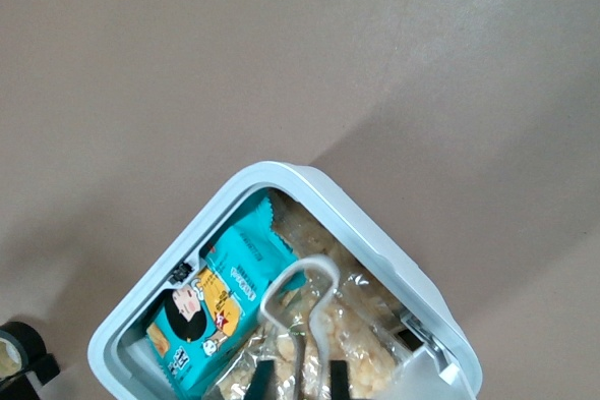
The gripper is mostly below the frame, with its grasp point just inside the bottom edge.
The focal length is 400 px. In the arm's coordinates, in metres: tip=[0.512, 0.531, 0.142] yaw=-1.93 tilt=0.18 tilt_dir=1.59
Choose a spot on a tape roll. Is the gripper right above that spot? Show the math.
Tape roll: pixel (21, 343)
Spot straight below the gripper: (318, 343)
Offset right in the picture ≈ -0.269 m
Offset up in the picture ≈ -0.056 m
Picture right, in the arm's axes = (cos(yaw), sin(yaw)) = (cos(-1.93), sin(-1.93)) = (-0.352, -0.936)
Picture up, in the arm's axes = (-sin(yaw), cos(yaw)) = (0.936, -0.352)
Move = offset right × picture right + offset up × picture up = -0.269 × (-0.352, -0.936) + (-0.056) × (0.936, -0.352) = (0.042, 0.271) m
New position = tip + move = (0.512, 0.531) + (0.042, 0.271) = (0.554, 0.802) m
Distance to move = √(0.042² + 0.271²) = 0.274 m
Lined up (within 0.02 m)? 0.274 ≥ 0.02, so no
